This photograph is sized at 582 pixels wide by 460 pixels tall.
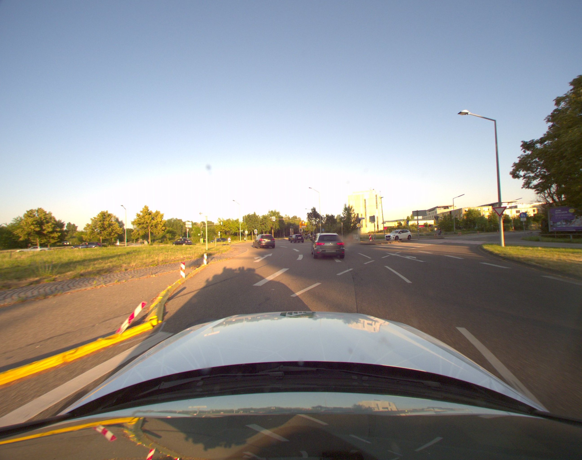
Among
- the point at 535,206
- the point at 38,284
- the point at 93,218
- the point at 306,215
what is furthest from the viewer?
the point at 306,215

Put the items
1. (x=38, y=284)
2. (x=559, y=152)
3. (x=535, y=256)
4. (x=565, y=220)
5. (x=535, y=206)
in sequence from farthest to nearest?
(x=535, y=206)
(x=565, y=220)
(x=559, y=152)
(x=535, y=256)
(x=38, y=284)

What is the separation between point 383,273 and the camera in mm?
7430

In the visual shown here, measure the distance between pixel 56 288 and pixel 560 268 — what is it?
15383 millimetres

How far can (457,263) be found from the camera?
9.61 metres

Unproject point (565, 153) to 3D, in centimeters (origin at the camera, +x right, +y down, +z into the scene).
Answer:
(1259, -347, 1013)

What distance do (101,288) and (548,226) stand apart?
126 ft

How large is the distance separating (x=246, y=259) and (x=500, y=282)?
10.5 m

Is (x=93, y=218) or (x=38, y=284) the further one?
(x=93, y=218)

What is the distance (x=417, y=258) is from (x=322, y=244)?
4876 millimetres

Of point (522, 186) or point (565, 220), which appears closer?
point (522, 186)

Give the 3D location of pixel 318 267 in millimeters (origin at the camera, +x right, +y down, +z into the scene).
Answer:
(924, 1560, 8778)

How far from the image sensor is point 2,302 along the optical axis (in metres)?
4.81

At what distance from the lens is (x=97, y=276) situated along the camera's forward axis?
7482mm

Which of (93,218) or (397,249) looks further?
(93,218)

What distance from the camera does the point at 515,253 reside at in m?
11.3

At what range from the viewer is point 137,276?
24.4 feet

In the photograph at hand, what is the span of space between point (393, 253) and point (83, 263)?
16.6 m

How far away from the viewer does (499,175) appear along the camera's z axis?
16.3m

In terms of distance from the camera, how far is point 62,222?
5510 centimetres

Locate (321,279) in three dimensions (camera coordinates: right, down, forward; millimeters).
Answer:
(836, 1569, 6796)

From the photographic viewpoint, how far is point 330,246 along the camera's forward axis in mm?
11154

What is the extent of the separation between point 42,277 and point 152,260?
3.83 meters
